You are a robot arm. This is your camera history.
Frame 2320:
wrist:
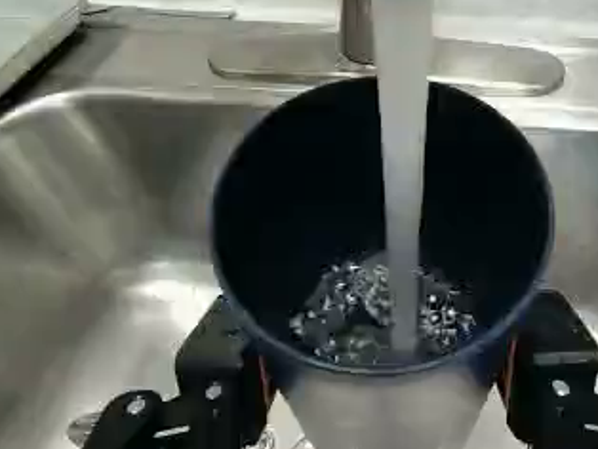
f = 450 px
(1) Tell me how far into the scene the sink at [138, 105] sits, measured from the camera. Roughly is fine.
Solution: 36 centimetres
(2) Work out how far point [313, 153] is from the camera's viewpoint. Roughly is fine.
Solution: 13 centimetres
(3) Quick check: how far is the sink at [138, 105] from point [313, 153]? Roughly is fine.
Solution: 26 centimetres
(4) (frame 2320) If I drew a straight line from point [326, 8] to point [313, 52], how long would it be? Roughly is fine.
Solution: 7 centimetres
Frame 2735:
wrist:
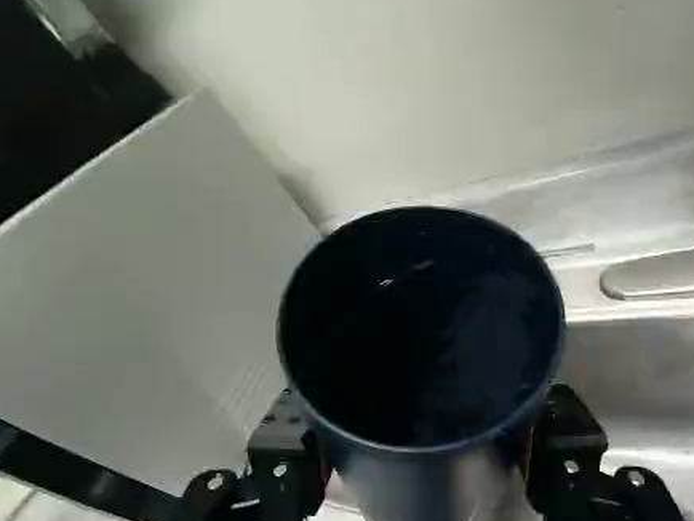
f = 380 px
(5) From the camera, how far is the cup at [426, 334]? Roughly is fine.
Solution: 16 centimetres
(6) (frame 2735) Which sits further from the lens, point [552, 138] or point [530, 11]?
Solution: point [552, 138]
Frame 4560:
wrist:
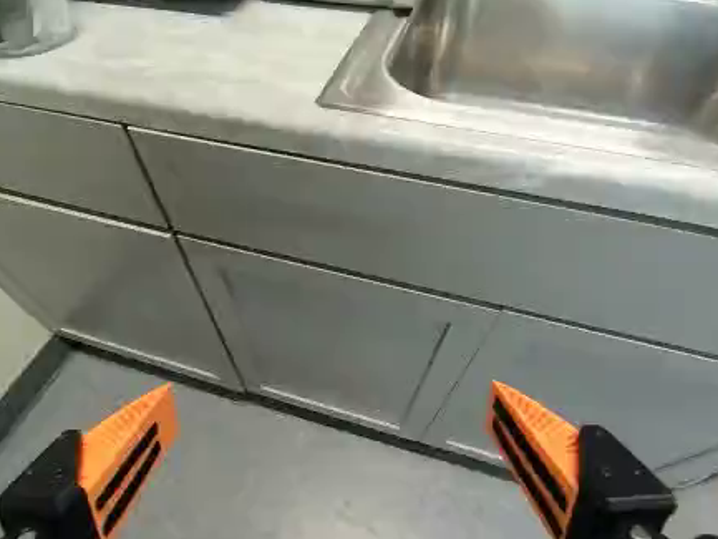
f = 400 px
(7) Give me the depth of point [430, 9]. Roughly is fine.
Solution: 59 centimetres
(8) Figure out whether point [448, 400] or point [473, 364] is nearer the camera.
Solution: point [473, 364]
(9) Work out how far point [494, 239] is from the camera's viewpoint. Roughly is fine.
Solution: 42 centimetres
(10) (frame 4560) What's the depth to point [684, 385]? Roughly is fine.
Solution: 52 centimetres
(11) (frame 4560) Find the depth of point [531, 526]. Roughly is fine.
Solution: 91 centimetres
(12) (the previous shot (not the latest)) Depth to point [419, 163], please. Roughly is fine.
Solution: 50 centimetres
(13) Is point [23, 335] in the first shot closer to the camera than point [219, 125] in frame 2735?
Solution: yes
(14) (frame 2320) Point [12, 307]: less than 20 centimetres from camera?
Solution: no
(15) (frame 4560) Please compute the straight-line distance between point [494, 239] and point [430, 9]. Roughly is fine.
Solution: 38 centimetres
